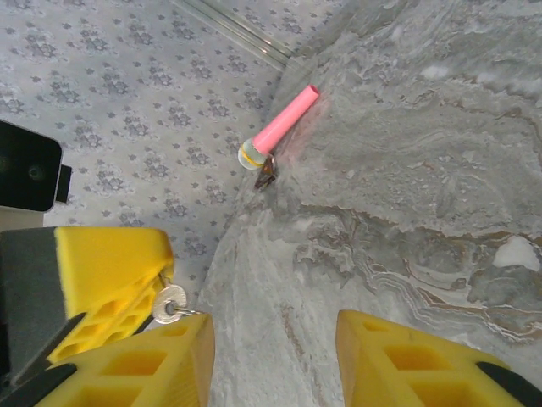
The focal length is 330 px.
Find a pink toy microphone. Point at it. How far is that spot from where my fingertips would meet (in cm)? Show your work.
Where the fingertips would meet: at (275, 329), depth ≈ 9.3 cm
Pink toy microphone: at (255, 150), depth ≈ 54.5 cm
Ahead = object depth - fingertip depth = 54.5 - 9.3 = 45.2 cm
Right of the fingertips ≈ -2.9 cm
Down from the fingertips ≈ -12.3 cm
Total distance = sqrt(ahead^2 + right^2 + down^2) = sqrt(45.2^2 + (-2.9)^2 + (-12.3)^2) = 46.9 cm
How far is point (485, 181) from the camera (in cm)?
20.0
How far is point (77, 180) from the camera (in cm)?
58.7
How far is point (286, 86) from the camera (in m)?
0.663
